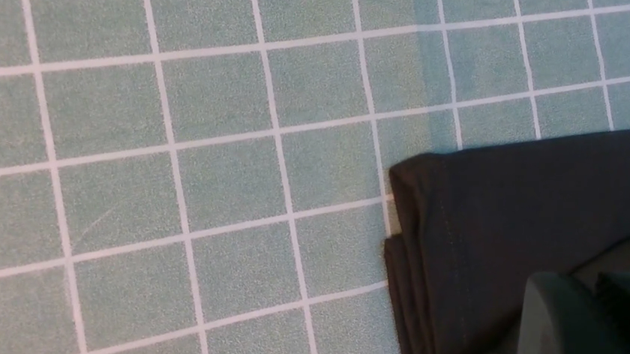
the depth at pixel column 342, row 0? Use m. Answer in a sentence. In camera coordinates, pixel column 342, row 0 has a depth of 0.317 m.
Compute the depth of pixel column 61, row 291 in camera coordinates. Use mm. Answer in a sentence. Along the camera's viewing axis, pixel column 61, row 291 is 275 mm out.
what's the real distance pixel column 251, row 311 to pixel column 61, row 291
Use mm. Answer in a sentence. Pixel column 61, row 291 lies at a distance from pixel column 251, row 311 of about 79 mm.
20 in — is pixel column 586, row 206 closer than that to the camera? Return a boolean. true
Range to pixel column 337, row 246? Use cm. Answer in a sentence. The camera is separated from pixel column 337, row 246 by 31.3 cm.
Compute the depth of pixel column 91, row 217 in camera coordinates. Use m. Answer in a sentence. Measured from the camera, pixel column 91, row 217 is 0.279 m away.
